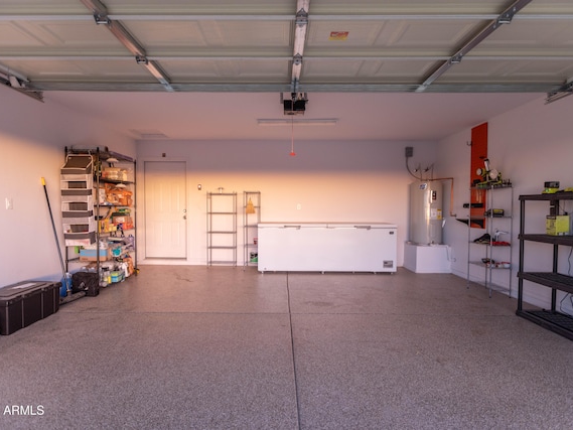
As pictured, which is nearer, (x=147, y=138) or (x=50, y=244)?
(x=50, y=244)

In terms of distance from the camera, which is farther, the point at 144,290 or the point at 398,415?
the point at 144,290

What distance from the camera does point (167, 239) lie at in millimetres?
6415

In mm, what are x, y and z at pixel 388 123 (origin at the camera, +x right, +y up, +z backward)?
(1661, 1495, -4856)

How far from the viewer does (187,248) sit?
21.0 ft

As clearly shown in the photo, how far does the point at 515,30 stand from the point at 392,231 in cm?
363

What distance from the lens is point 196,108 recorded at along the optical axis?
423cm

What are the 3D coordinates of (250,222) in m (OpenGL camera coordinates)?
(-0.75, -0.14, -6.29)

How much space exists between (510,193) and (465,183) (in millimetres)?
1051

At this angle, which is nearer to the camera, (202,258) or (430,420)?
(430,420)

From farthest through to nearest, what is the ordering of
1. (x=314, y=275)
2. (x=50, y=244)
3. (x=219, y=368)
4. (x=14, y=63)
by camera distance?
(x=314, y=275), (x=50, y=244), (x=14, y=63), (x=219, y=368)

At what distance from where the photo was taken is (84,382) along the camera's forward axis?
220 cm

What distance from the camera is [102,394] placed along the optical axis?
2.05 m

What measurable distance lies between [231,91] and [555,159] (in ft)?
12.7

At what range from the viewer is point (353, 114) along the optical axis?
4416 millimetres

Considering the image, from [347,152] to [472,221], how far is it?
2.63 meters

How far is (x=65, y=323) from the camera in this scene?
3.28m

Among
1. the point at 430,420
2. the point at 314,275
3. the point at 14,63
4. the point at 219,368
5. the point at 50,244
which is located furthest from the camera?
the point at 314,275

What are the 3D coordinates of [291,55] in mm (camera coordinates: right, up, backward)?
(49, 1443, -2726)

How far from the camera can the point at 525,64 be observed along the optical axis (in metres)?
2.82

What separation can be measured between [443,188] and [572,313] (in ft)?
9.72

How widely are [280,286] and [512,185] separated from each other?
362 cm

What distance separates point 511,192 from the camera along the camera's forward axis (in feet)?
13.7
